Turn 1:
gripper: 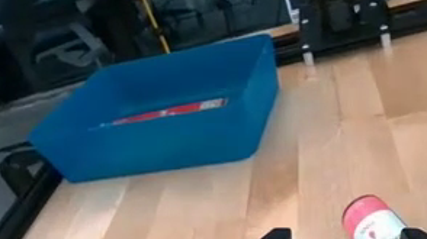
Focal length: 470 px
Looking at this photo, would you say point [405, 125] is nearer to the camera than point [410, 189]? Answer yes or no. No.
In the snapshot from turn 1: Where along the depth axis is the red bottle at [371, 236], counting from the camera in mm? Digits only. 293
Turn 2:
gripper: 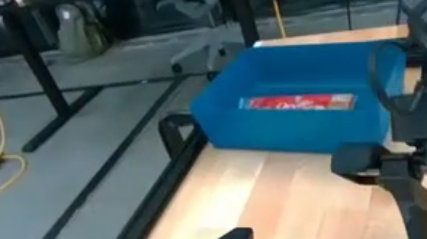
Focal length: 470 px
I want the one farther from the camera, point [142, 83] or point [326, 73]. point [142, 83]
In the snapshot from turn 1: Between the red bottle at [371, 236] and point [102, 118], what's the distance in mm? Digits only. 453
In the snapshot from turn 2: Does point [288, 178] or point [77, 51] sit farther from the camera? point [77, 51]
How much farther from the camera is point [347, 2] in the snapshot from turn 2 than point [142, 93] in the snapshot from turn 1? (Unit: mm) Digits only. 2706
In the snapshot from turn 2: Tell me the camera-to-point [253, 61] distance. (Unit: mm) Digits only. 747
